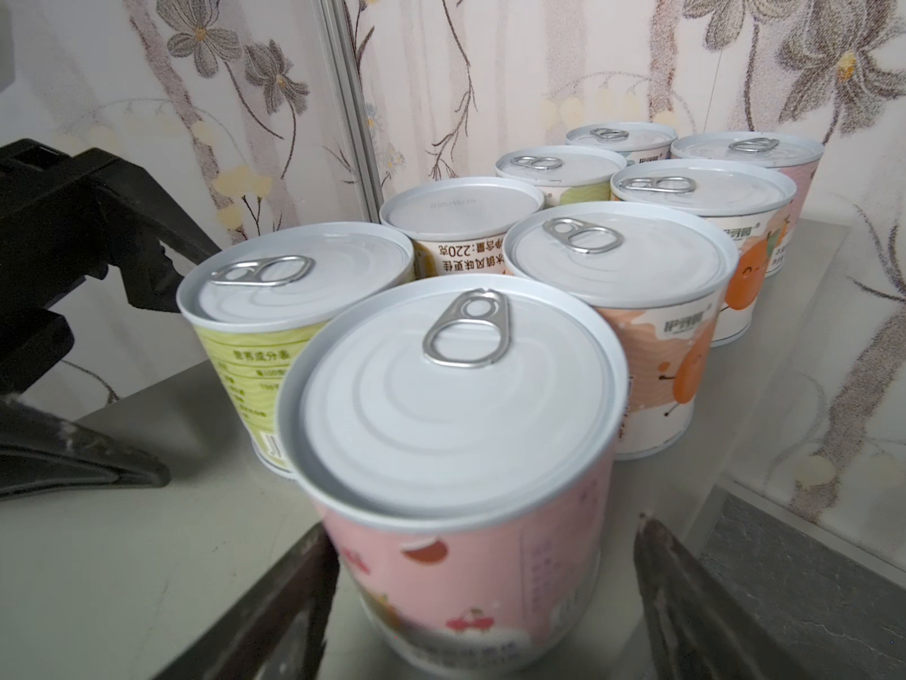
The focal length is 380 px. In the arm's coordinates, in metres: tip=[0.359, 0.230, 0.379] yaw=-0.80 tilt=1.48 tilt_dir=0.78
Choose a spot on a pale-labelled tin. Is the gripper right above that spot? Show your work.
Pale-labelled tin: at (646, 260)
Going straight down, the gripper lands at: (480, 545)
Gap right in the picture: about 0.056 m
Gap up in the picture: about 0.062 m
Picture right, in the arm's axes = (cos(yaw), sin(yaw)) = (cos(-0.80), sin(-0.80)) = (0.697, -0.717)
Picture up, in the arm's axes = (-sin(yaw), cos(yaw)) = (0.717, 0.697)
Move = gap right * picture right + gap up * picture up = 0.056 * (0.697, -0.717) + 0.062 * (0.717, 0.697) = (0.083, 0.003) m
Target = tip + move = (0.359, 0.230) + (0.083, 0.003) = (0.442, 0.233) m
Length of the move = sqrt(0.083^2 + 0.003^2) = 0.083 m
Lined up (within 0.02 m)? 0.083 >= 0.02, so no
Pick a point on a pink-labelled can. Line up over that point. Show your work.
Pink-labelled can: at (453, 398)
Going straight down, the gripper lands at: (480, 545)
Gap right in the picture: about -0.004 m
Gap up in the picture: about 0.008 m
Picture right, in the arm's axes = (cos(yaw), sin(yaw)) = (cos(-0.80), sin(-0.80)) = (0.697, -0.717)
Picture up, in the arm's axes = (-sin(yaw), cos(yaw)) = (0.717, 0.697)
Move = gap right * picture right + gap up * picture up = -0.004 * (0.697, -0.717) + 0.008 * (0.717, 0.697) = (0.003, 0.008) m
Target = tip + move = (0.359, 0.230) + (0.003, 0.008) = (0.362, 0.238) m
Length of the move = sqrt(0.003^2 + 0.008^2) = 0.009 m
Lined up already (within 0.02 m)? 0.009 < 0.02, so yes
